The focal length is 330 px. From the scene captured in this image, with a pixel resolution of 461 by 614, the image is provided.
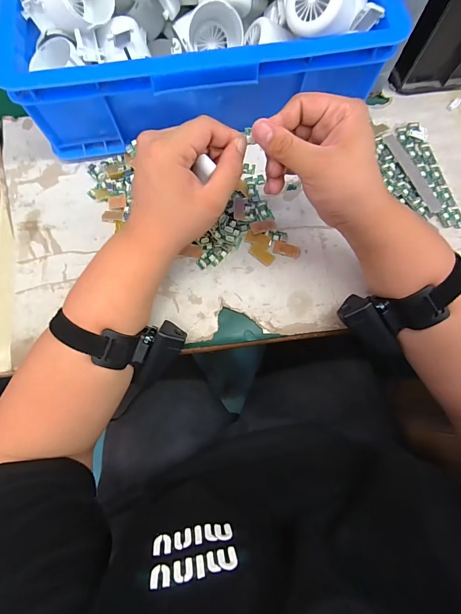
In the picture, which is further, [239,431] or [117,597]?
[239,431]

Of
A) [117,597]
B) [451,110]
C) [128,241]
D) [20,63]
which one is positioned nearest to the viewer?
[117,597]

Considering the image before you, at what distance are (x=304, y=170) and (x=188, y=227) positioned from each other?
0.352 feet

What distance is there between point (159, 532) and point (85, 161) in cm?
43.0

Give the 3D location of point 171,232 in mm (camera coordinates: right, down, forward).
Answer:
(-52, -65, 285)

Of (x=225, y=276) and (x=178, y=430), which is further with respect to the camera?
(x=178, y=430)

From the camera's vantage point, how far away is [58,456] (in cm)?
31.7

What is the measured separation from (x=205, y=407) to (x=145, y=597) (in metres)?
0.314

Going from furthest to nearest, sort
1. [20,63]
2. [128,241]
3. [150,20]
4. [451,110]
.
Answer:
1. [451,110]
2. [150,20]
3. [20,63]
4. [128,241]

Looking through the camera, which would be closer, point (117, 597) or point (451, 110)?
point (117, 597)

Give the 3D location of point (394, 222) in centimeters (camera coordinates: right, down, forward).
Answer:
(14.1, -7.3, 28.9)

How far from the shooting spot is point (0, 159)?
1.399ft

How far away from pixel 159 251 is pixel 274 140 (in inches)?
5.27

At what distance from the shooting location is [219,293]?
15.34 inches

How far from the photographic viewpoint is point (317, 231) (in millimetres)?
410

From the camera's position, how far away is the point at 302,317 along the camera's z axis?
0.381m

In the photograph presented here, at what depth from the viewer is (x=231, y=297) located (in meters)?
0.386

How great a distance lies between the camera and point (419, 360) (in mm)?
354

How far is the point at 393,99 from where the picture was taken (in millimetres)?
456

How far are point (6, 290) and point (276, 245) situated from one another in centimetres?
33.0

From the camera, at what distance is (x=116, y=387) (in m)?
0.330

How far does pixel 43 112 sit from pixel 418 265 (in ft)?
1.399

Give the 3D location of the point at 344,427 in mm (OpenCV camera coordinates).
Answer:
(163, 171, 486)
